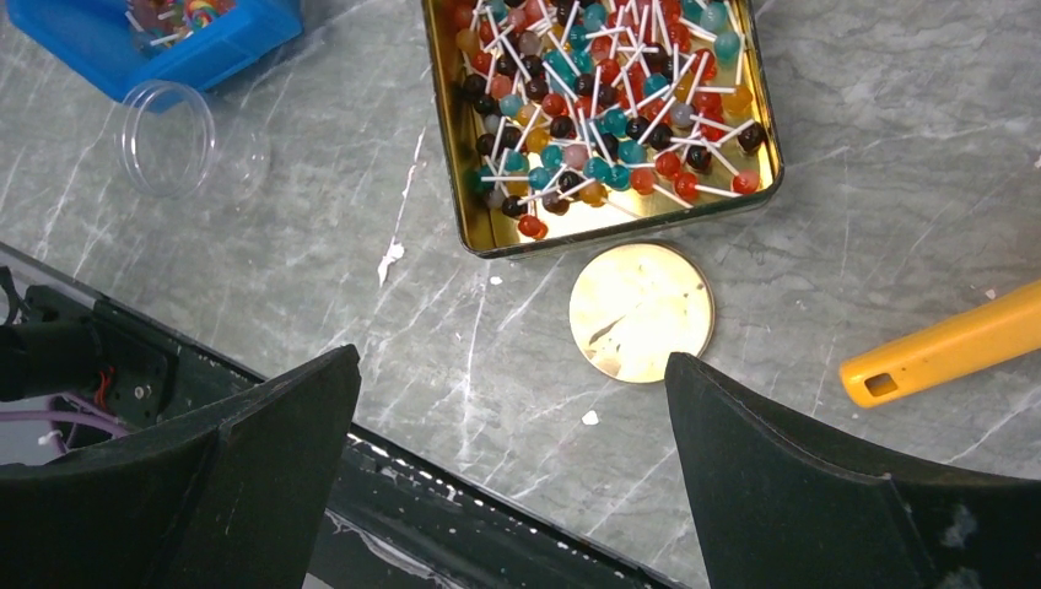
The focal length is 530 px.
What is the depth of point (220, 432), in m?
0.085
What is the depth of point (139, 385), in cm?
45.4
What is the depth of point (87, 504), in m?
0.059
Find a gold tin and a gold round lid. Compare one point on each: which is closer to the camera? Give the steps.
Gold tin: pixel (616, 227), depth ≈ 27.1 cm
Gold round lid: pixel (641, 295), depth ≈ 31.0 cm
Compare the depths: 27.1 < 31.0
Closer to the camera: gold tin
